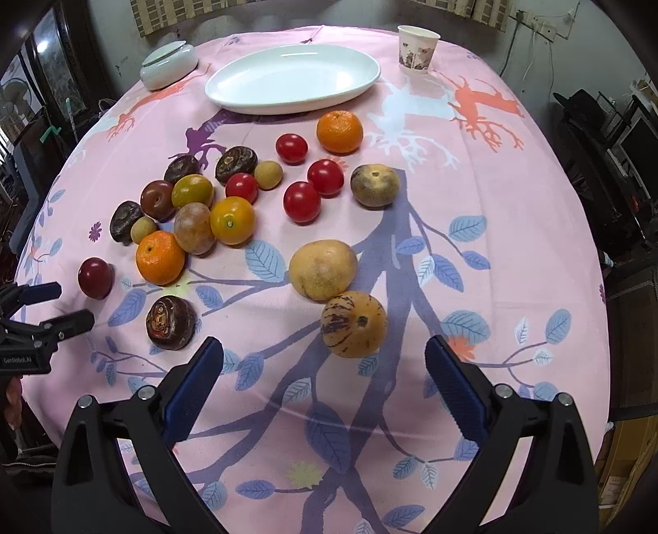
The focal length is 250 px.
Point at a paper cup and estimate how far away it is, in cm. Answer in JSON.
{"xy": [419, 62], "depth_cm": 29.8}
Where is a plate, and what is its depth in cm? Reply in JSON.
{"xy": [293, 78], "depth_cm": 30.7}
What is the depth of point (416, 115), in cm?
26.6
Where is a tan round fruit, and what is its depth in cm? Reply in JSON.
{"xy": [355, 325], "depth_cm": 14.2}
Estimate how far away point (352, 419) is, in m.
0.15
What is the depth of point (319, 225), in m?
0.21
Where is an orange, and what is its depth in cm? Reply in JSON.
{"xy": [161, 256], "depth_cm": 16.8}
